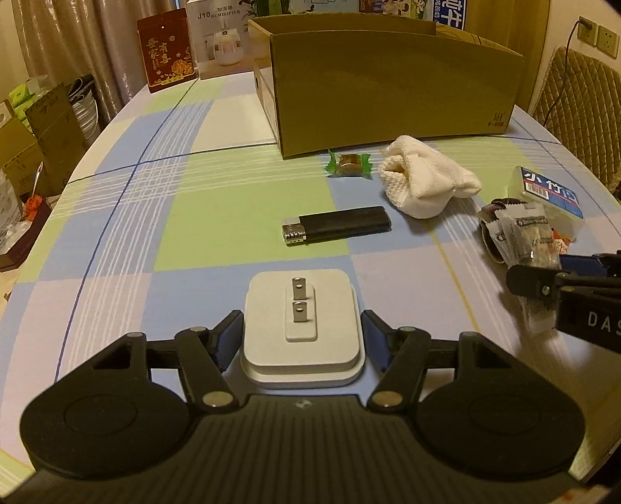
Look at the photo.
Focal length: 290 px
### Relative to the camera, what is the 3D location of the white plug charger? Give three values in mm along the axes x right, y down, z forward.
[0, 38, 129]

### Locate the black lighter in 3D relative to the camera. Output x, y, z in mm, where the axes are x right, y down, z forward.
[25, -12, 211]

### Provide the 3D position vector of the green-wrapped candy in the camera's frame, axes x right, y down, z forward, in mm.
[43, -75, 260]

